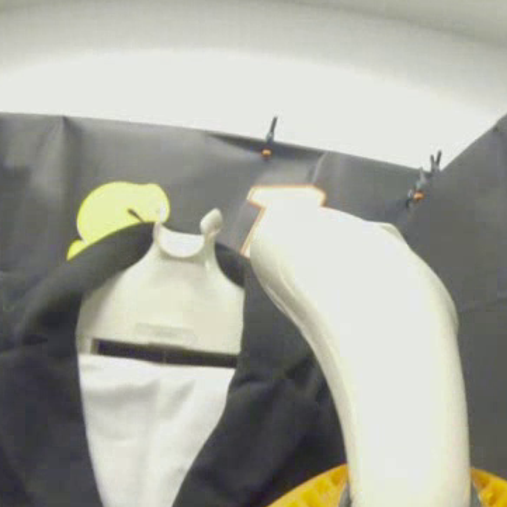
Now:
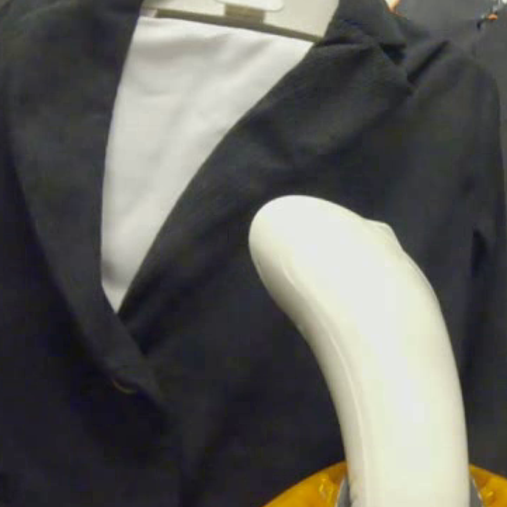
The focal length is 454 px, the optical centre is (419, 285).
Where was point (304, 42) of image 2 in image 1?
[223, 373]
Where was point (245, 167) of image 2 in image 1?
[204, 503]
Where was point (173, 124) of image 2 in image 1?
[141, 465]
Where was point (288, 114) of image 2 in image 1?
[226, 466]
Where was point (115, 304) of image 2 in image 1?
out of view
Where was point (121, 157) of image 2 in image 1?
[111, 491]
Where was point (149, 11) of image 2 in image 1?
[85, 344]
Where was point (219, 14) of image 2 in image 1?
[144, 344]
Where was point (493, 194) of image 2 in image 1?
hidden
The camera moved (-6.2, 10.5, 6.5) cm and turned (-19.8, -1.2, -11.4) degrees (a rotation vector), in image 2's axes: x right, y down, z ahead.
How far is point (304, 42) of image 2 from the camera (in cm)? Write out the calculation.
In image 1: (223, 373)
Lens distortion: too large to triangulate
Estimated depth: about 22.5 cm
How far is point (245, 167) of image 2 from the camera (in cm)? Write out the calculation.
In image 1: (204, 503)
Lens distortion: too large to triangulate
Estimated depth: about 18.9 cm
